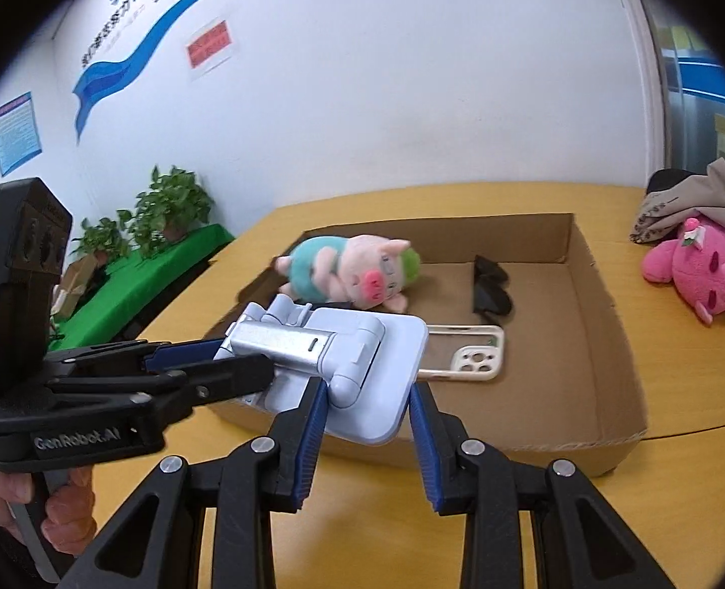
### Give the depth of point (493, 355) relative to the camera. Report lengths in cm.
That's 28.9 centimeters.

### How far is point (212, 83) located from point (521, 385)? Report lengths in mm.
Straight line: 1218 millimeters.

